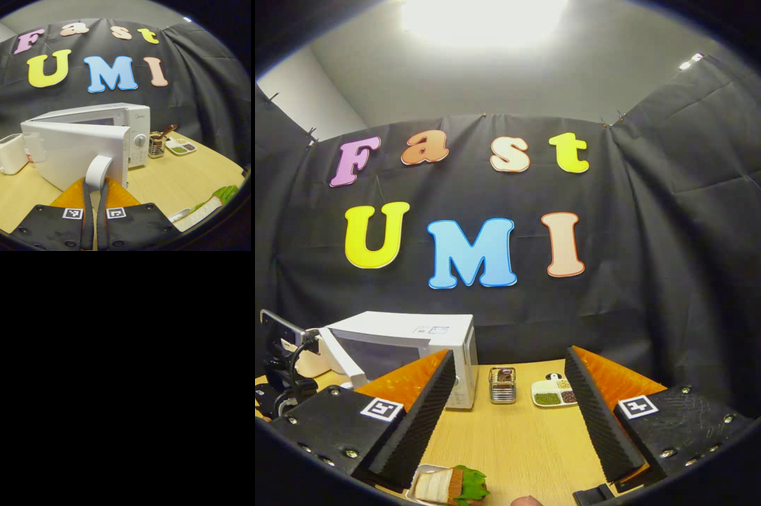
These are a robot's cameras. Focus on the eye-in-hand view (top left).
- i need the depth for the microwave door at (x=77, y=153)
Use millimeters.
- 150 millimeters
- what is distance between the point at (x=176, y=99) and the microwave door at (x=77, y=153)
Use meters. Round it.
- 0.99 meters
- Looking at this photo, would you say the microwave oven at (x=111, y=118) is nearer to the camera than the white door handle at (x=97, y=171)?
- no
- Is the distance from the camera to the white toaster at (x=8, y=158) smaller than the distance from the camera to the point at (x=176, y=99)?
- yes
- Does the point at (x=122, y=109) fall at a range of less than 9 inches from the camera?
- no
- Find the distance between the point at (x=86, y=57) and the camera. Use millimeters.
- 631 millimeters
